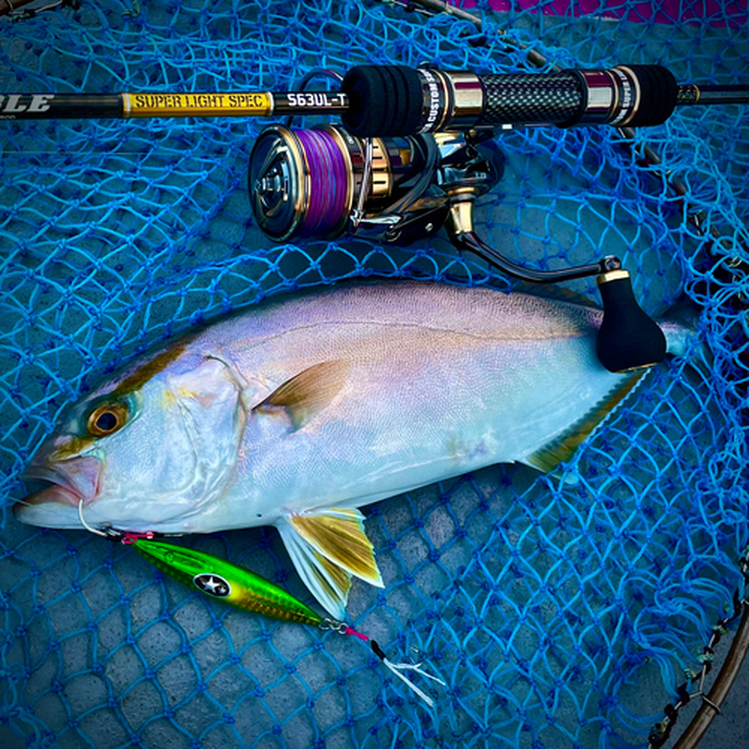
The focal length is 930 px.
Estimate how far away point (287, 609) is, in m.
0.406
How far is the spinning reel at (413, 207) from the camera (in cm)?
40.8
